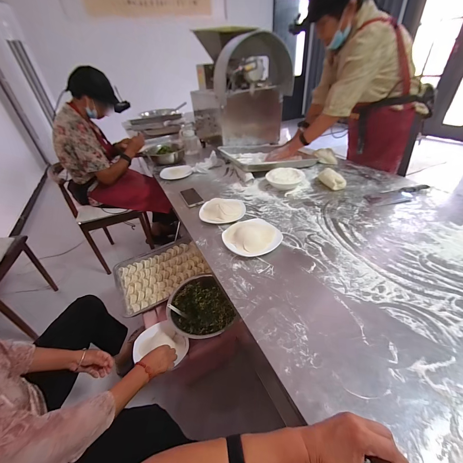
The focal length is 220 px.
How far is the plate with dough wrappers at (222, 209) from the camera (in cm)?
86.7
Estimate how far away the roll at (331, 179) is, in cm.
98.3
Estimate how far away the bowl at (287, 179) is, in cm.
101.4
